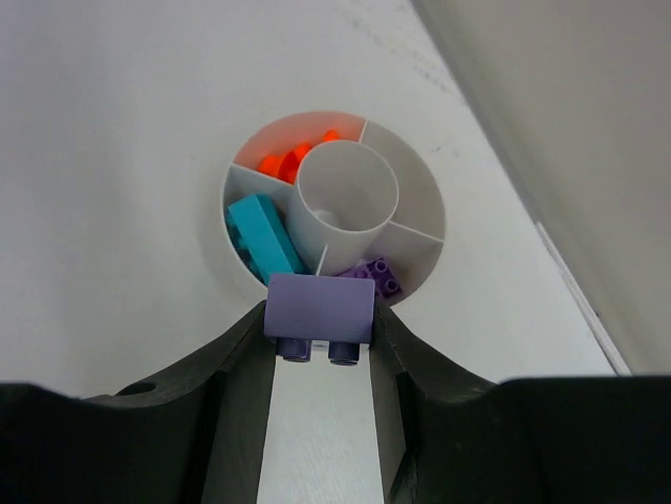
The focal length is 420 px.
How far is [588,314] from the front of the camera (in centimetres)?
40.3

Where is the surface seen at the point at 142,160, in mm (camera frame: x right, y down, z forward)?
(-166, -80, 349)

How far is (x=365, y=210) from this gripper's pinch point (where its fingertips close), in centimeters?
14.3

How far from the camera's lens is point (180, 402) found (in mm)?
62

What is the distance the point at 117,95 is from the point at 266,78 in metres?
0.14

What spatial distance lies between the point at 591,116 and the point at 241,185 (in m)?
0.32

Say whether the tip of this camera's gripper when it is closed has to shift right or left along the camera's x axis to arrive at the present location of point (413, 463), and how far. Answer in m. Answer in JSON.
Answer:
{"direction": "right", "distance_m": 0.017}

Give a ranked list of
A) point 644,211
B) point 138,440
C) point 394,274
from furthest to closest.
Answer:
point 644,211
point 394,274
point 138,440

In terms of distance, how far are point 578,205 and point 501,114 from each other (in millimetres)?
133

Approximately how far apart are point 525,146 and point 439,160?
105 millimetres

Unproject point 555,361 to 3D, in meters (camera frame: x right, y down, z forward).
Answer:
(0.196, 0.096, 0.370)

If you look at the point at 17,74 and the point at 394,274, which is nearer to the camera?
the point at 394,274

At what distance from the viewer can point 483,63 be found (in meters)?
0.46

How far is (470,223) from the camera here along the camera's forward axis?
0.40 metres

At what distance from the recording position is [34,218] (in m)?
0.31

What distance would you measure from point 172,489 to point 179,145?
0.35m

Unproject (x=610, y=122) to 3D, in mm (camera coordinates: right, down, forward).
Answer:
(235, -114, 352)

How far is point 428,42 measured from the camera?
48.1cm

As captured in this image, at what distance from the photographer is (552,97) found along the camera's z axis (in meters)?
0.40

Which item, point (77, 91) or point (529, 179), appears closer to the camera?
point (77, 91)

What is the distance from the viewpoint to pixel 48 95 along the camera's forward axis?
1.154 feet

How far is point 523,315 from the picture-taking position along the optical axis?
379mm

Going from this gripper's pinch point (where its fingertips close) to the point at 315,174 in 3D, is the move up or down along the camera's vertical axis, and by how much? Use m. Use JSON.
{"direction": "up", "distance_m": 0.070}

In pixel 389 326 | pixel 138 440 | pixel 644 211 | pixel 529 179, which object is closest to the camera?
pixel 138 440

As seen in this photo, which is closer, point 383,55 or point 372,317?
point 372,317

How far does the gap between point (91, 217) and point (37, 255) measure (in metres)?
0.05

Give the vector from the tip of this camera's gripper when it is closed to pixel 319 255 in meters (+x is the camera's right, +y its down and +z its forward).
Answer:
(-0.006, -0.019, 0.111)
